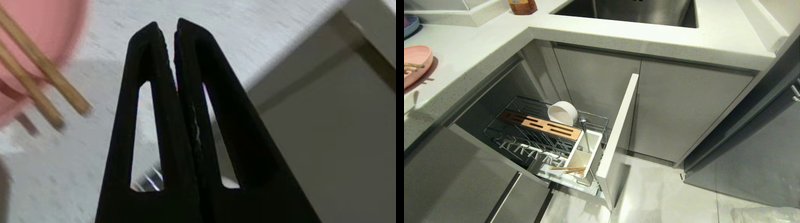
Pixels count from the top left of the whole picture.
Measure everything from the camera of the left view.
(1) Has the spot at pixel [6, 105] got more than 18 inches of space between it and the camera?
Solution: No
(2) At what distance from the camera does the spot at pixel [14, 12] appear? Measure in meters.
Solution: About 0.269 meters from the camera.
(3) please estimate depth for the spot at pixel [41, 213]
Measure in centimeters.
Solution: I'd estimate 24.8 centimeters.
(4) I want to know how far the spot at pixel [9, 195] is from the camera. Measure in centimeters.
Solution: Its depth is about 24.4 centimeters.
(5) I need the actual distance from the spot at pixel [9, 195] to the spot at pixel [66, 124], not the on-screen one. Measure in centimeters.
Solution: About 4.8 centimeters, straight-line.
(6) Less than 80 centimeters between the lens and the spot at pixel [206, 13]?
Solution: Yes
